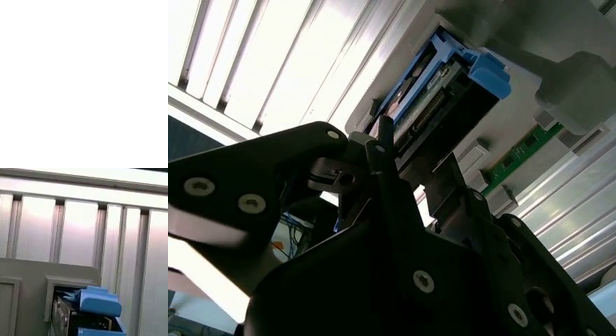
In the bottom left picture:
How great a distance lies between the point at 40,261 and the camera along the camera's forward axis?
28.0cm

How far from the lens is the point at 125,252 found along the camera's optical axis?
0.976 feet

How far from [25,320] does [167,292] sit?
0.13m

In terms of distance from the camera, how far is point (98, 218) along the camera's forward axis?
11.81 inches

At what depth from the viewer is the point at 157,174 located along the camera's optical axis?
1.004 feet

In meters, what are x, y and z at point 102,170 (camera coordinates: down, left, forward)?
(-0.075, -0.016, 0.299)

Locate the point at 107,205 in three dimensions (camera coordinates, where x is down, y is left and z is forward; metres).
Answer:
(-0.043, -0.021, 0.300)

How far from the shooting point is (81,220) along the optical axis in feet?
0.97

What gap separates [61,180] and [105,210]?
0.163 ft

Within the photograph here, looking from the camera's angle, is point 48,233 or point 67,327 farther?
point 48,233

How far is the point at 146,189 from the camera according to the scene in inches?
12.14

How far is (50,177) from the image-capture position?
0.30 meters

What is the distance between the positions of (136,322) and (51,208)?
131 mm

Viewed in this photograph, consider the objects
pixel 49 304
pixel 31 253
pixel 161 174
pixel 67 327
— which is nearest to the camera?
pixel 67 327

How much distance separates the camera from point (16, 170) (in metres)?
0.29

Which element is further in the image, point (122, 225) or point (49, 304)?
point (122, 225)

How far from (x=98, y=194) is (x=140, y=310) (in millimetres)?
113

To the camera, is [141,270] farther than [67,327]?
Yes

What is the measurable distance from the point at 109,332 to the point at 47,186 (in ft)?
0.65

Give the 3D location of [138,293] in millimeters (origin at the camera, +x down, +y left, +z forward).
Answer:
(38, -50, 298)

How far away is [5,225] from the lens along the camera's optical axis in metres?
0.28

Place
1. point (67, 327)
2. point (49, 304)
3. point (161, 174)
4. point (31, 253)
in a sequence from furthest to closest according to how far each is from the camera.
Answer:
1. point (161, 174)
2. point (31, 253)
3. point (49, 304)
4. point (67, 327)

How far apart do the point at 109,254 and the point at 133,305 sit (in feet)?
0.17
